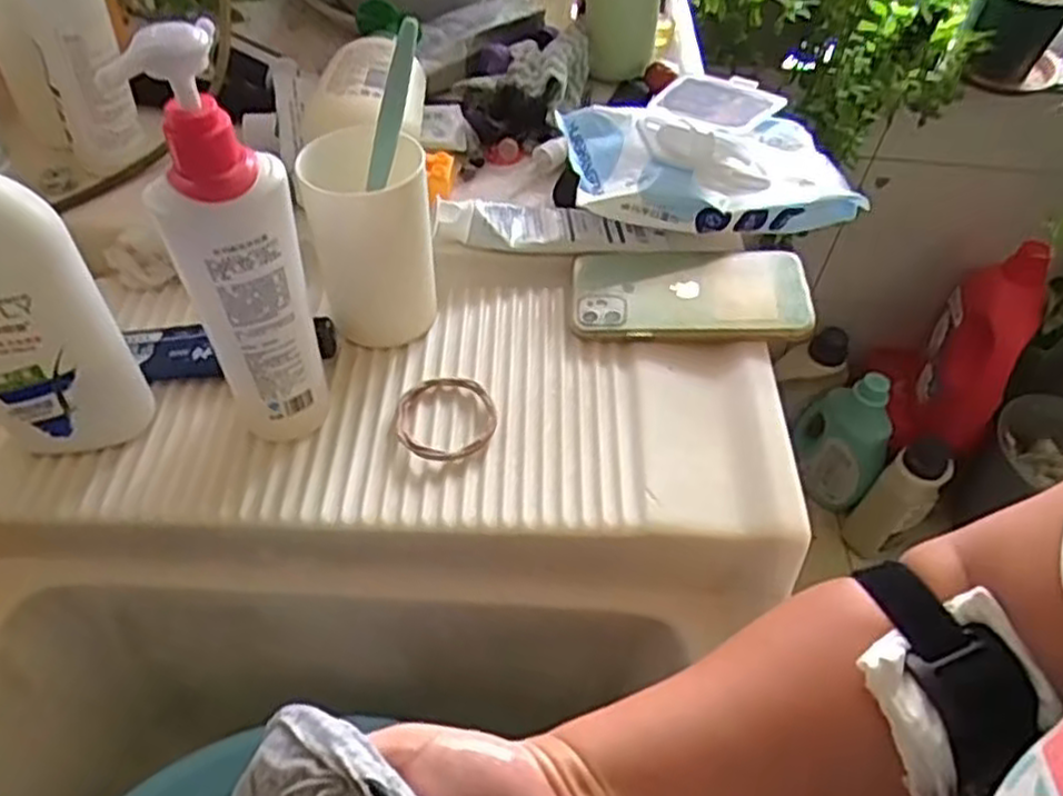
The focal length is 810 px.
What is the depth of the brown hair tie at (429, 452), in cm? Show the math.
Edge pixels: (394, 421), (498, 421)
Physical span ≈ 6.0 cm
Span in the image = 498 - 394 = 104 px
Depth = focal length · physical span / span in the image = 810 · 6.0 / 104 = 46.7 cm
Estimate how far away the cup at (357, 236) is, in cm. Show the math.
Edge pixels: (355, 126), (378, 348)
Physical span ≈ 13.2 cm
Span in the image = √((378 - 355)² + (348 - 126)²) = 223 px
Depth = focal length · physical span / span in the image = 810 · 13.2 / 223 = 47.9 cm
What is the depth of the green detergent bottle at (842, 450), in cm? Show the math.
Edge pixels: (842, 386), (842, 511)
Physical span ≈ 24.4 cm
Span in the image = 511 - 386 = 125 px
Depth = focal length · physical span / span in the image = 810 · 24.4 / 125 = 158.1 cm
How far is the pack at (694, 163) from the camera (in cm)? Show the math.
Edge pixels: (574, 201), (868, 201)
Physical span ≈ 20.8 cm
Span in the image = 868 - 574 = 294 px
Depth = focal length · physical span / span in the image = 810 · 20.8 / 294 = 57.3 cm
